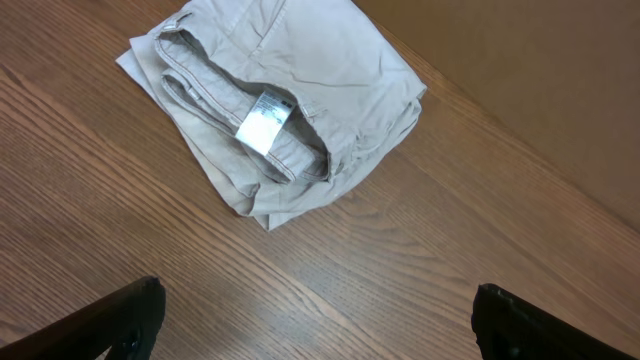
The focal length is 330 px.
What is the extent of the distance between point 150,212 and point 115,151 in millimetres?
74

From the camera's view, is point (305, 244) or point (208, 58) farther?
point (305, 244)

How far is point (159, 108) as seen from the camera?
0.358 metres

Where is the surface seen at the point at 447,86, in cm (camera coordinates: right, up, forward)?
(19.4, 14.6, 49.9)

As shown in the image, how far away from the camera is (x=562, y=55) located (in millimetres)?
385

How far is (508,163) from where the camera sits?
1.609 feet

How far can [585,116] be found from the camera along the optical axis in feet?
1.401

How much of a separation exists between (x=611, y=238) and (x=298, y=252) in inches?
20.03

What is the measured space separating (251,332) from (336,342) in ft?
0.295

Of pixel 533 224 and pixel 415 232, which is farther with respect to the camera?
pixel 533 224

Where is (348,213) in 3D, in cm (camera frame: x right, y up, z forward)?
(3.2, -3.9, 38.8)

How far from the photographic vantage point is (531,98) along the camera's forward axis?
0.448 meters

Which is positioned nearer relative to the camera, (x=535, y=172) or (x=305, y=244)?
(x=305, y=244)

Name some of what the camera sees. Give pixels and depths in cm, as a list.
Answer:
- shorts (320, 71): 37.0 cm
- small white label (263, 122): 33.4 cm

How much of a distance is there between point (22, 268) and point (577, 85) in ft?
2.055

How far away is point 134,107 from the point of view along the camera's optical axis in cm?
35.0

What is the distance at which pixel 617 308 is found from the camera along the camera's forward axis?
1.544ft

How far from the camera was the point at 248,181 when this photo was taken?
1.147ft
